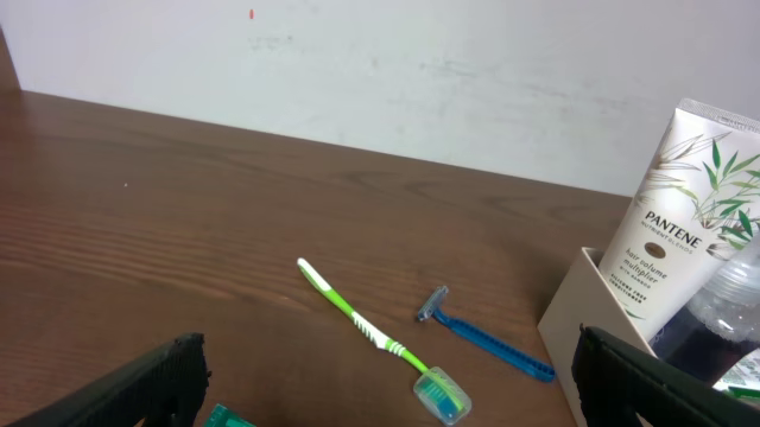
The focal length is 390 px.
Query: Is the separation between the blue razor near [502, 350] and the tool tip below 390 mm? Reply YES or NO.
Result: YES.
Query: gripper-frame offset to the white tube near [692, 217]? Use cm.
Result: You'd move 18.4 cm right, 2.9 cm down and 13.2 cm forward.
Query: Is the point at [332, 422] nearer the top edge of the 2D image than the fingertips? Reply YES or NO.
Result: NO.
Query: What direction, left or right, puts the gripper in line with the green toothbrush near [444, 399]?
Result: Right.
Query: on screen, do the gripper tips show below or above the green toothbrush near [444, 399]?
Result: The gripper tips appear above the green toothbrush near [444, 399] in the photo.
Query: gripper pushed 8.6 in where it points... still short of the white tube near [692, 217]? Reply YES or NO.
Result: NO.
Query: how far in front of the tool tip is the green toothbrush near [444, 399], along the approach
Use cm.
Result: 10.6 cm ahead.
